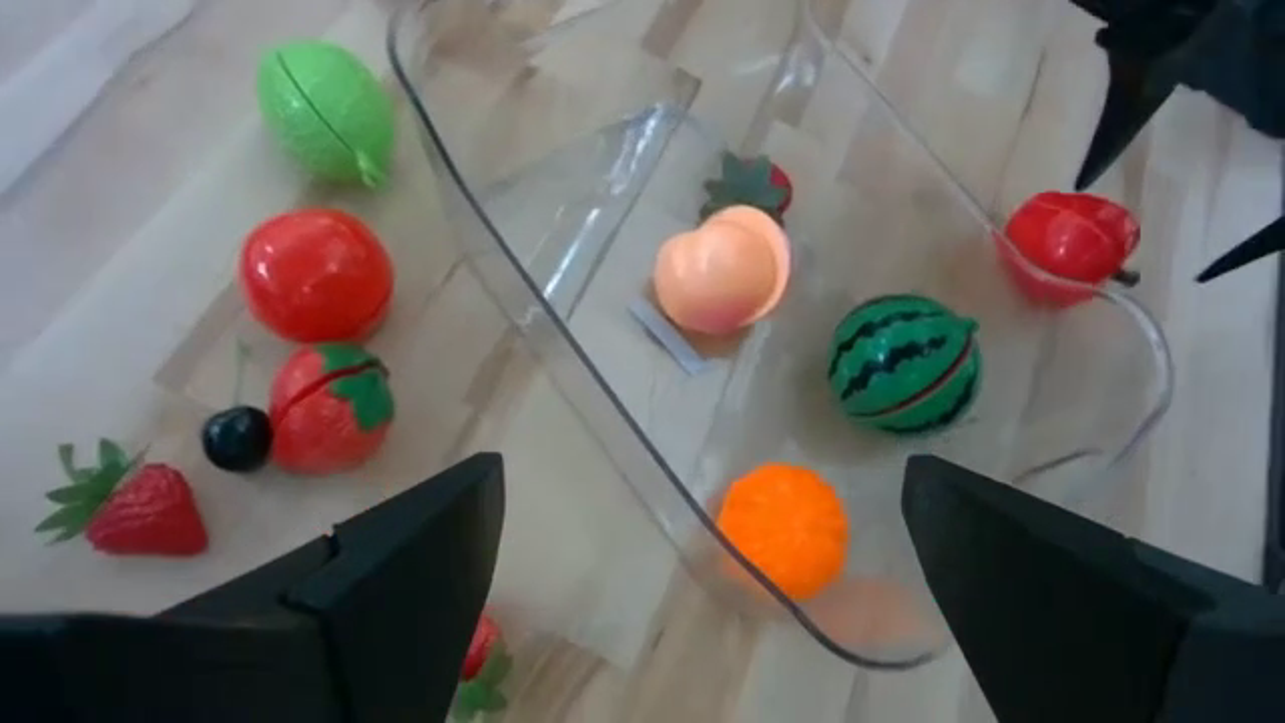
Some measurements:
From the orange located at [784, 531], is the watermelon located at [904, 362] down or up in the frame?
up
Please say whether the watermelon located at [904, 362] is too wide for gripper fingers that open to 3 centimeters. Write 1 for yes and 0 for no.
1
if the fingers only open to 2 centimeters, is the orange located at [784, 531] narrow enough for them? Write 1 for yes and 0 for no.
0
